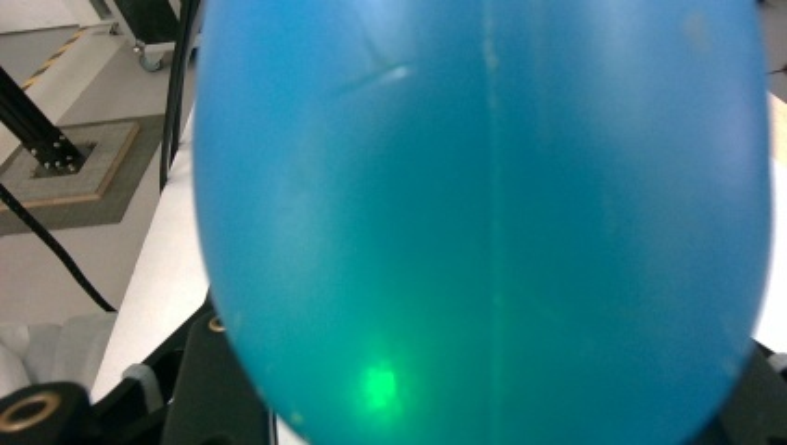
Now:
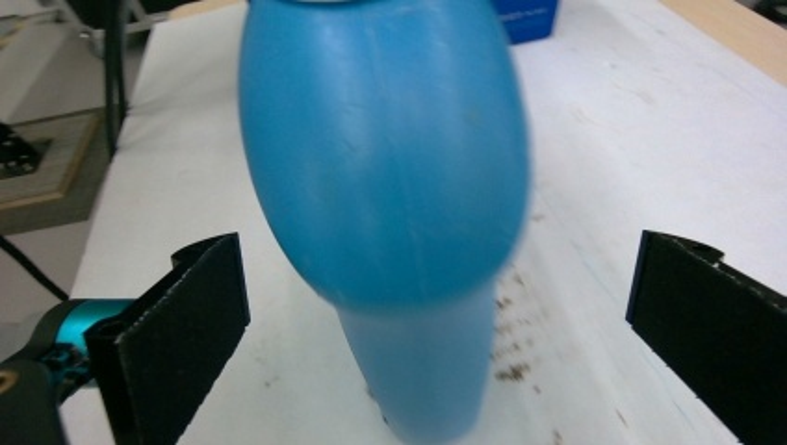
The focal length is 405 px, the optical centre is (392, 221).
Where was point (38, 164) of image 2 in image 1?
[80, 165]
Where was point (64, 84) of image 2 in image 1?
[112, 92]
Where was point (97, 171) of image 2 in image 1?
[133, 177]
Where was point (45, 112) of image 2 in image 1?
[92, 117]
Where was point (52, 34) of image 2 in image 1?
[107, 45]
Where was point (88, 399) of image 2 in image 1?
hidden
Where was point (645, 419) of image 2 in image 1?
out of view
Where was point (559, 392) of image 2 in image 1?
out of view
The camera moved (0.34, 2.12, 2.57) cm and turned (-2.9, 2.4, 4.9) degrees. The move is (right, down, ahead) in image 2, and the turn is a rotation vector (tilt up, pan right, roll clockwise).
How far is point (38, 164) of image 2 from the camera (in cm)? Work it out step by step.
Same point in image 1: (80, 165)
Lens distortion: small
Without the rotation = (80, 165) rotated by (2.9, -2.4, -4.9) degrees = (45, 170)
Shift in x = 45 - 38 = 7 px, too small to triangulate
Depth by eye ~ 131.2 cm
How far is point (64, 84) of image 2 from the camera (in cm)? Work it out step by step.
Same point in image 1: (112, 92)
Lens distortion: small
Without the rotation = (112, 92) rotated by (2.9, -2.4, -4.9) degrees = (70, 91)
Shift in y = 91 - 84 = 7 px, too small to triangulate
Depth by eye ~ 164.8 cm
